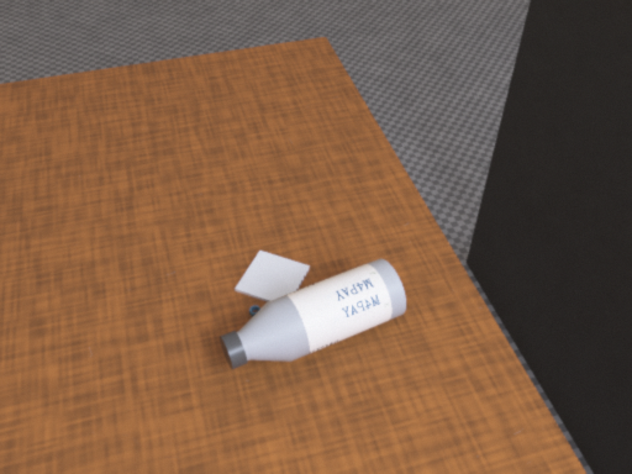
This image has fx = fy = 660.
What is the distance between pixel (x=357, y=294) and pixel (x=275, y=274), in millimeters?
110
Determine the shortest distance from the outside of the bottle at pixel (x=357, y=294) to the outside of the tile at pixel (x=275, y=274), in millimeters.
19
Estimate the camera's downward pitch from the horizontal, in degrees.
46
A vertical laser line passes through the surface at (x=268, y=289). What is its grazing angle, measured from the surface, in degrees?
90
